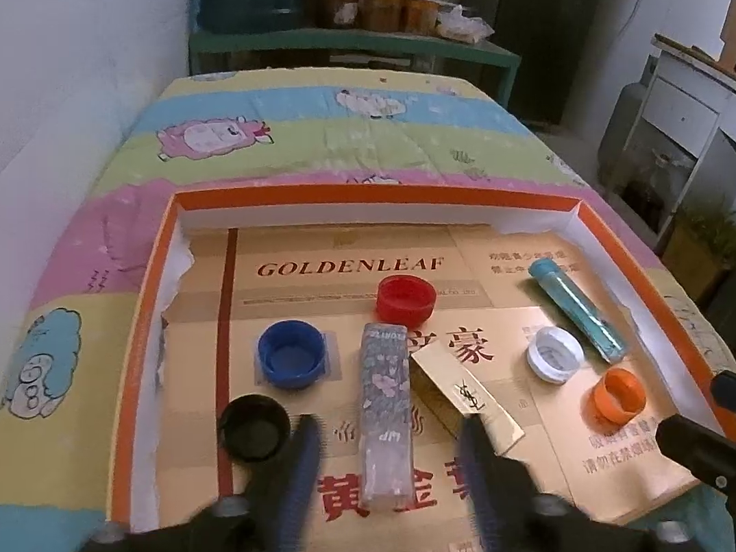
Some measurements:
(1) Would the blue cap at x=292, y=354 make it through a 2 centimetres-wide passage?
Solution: nope
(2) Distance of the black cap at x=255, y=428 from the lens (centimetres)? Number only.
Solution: 16.0
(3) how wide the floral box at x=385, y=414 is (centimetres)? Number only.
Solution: 2.1
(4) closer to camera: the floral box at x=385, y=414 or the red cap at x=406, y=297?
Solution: floral box
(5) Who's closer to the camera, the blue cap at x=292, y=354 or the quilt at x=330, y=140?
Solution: blue cap
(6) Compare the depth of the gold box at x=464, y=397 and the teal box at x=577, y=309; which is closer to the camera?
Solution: gold box
